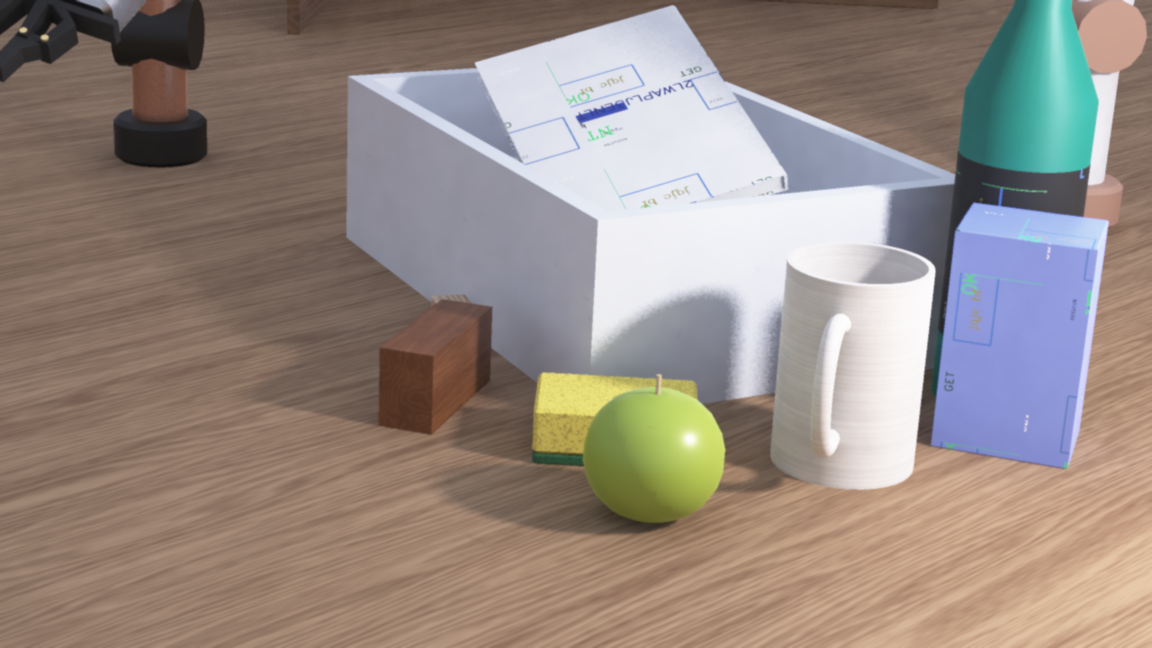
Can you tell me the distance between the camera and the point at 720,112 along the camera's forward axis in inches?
50.54

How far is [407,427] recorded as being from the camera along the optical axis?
3.634ft

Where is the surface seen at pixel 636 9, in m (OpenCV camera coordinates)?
(0.073, -0.379, 2.385)

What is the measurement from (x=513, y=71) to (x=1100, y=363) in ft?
1.426

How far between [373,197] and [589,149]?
0.194 m

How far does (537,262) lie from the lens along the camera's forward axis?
3.836 feet

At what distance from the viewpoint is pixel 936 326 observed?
4.050 feet

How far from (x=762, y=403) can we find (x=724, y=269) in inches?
3.43

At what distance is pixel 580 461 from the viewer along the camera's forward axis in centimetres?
107.1

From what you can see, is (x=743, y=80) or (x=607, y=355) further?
(x=743, y=80)

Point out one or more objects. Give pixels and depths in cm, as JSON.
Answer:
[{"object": "block", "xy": [435, 366], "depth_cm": 109.4}, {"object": "box", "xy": [1018, 334], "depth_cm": 108.6}]

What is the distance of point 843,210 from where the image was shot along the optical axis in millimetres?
1172

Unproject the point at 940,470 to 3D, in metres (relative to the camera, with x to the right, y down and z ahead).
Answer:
(0.200, 0.080, 1.091)

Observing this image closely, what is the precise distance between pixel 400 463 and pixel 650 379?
0.151 metres

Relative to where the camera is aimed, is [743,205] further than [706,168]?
No

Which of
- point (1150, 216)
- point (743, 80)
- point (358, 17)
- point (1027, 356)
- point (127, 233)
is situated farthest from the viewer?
point (358, 17)

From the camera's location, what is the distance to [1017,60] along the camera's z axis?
111.3cm

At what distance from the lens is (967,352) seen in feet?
3.604
